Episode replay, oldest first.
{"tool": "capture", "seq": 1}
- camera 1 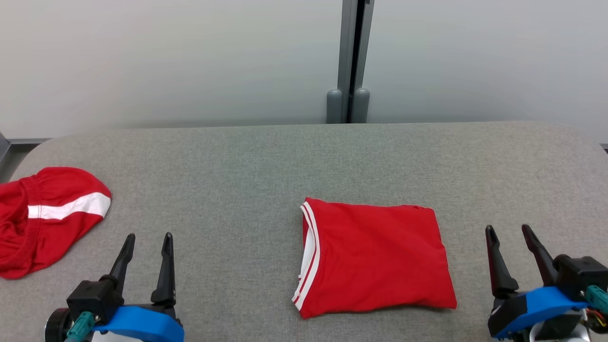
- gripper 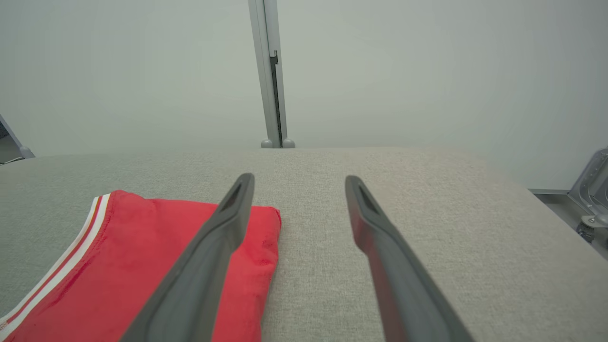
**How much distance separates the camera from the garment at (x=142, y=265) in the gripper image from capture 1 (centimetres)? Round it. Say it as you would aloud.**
Twenty centimetres.

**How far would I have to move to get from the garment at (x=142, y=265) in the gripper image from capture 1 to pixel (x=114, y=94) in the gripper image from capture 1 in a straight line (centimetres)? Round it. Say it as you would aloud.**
Seventy-four centimetres.

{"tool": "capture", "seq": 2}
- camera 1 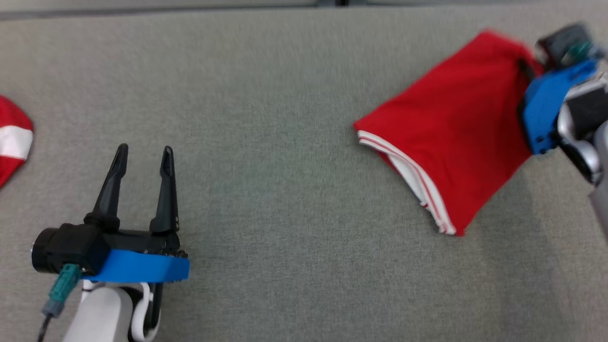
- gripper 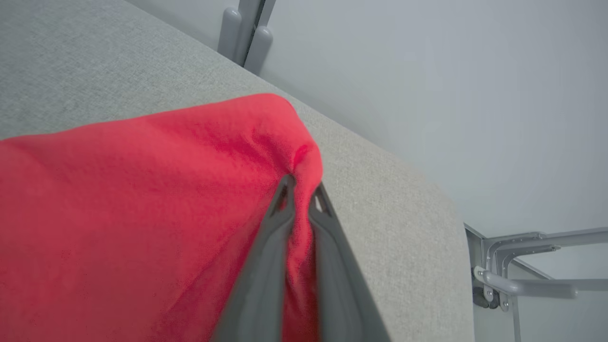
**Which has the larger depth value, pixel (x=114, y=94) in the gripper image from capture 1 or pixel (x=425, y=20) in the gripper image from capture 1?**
Pixel (x=114, y=94) in the gripper image from capture 1.

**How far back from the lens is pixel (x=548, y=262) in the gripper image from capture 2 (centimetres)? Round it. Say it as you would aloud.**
Seventy-two centimetres.

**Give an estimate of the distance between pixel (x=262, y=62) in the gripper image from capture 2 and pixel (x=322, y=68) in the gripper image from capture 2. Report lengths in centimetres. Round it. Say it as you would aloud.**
Fourteen centimetres.

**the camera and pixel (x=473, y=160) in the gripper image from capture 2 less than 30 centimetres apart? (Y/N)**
N.

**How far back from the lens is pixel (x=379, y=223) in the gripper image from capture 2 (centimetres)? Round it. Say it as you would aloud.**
Twenty-five centimetres.

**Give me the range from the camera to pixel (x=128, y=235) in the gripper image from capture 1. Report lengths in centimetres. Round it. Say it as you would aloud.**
Twenty-two centimetres.

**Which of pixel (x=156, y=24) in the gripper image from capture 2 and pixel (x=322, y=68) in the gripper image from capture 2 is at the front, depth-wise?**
Pixel (x=156, y=24) in the gripper image from capture 2.

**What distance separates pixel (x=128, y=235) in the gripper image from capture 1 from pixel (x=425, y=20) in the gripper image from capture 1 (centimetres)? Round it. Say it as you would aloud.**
Seventy centimetres.

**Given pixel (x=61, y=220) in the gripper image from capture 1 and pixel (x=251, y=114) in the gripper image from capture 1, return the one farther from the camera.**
Pixel (x=251, y=114) in the gripper image from capture 1.

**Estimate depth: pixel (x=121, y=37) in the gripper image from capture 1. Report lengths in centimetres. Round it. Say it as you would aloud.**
Sixty-one centimetres.

